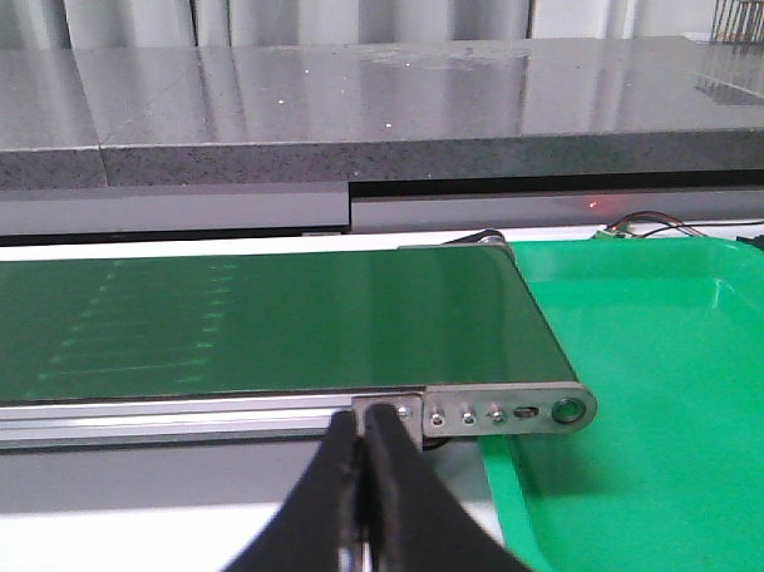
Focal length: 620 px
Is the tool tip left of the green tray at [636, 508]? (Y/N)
Y
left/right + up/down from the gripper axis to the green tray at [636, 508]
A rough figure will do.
Move 5 inches right and 5 inches down.
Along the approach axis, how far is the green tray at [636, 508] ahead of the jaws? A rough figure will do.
Something like 6 inches.
